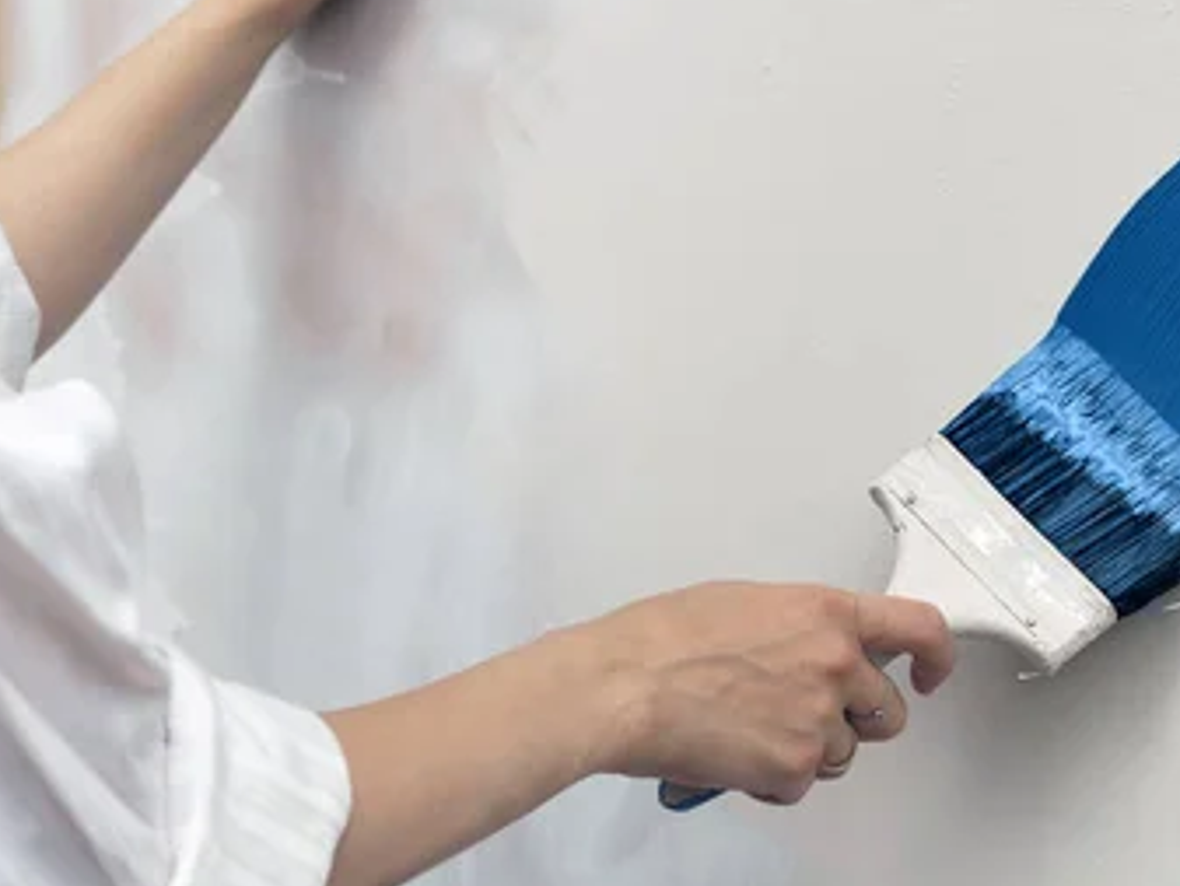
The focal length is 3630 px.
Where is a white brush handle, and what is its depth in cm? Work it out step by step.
Location: (971, 572)
Opposite edges: (660, 786), (1045, 541)
Size in pixels = sqrt((1045 - 660)^2 + (786 - 541)^2) = 456 px
Physical size ≈ 16.0 cm
Distance = focal length * physical size / size in pixels = 3630 * 16.0 / 456 = 127.4 cm
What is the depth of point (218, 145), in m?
1.54
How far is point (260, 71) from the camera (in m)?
1.51
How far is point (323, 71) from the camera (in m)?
1.51
